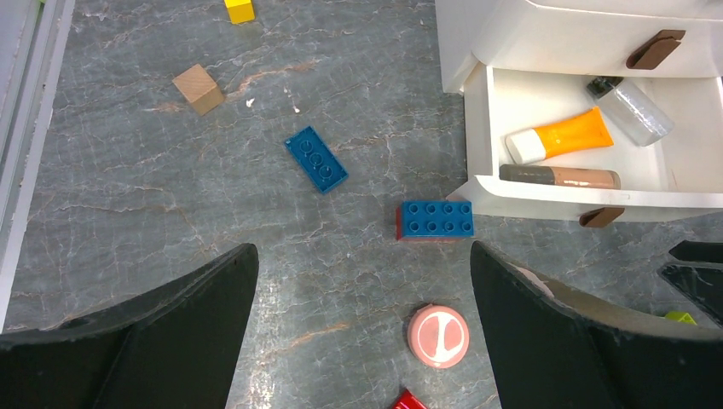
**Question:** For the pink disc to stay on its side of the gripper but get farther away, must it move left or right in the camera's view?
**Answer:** right

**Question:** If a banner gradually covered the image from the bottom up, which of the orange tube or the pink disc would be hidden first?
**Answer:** the pink disc

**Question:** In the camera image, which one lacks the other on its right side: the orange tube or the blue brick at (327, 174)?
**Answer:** the orange tube

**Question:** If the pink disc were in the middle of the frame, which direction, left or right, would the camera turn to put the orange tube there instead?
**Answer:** right

